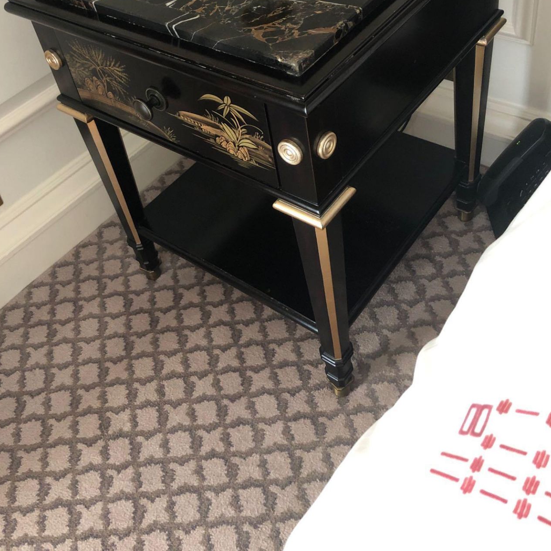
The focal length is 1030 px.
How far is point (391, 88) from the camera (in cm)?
138.3
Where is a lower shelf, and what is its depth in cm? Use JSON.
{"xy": [270, 236], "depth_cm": 171.1}
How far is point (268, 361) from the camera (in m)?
1.659
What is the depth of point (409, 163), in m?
1.793
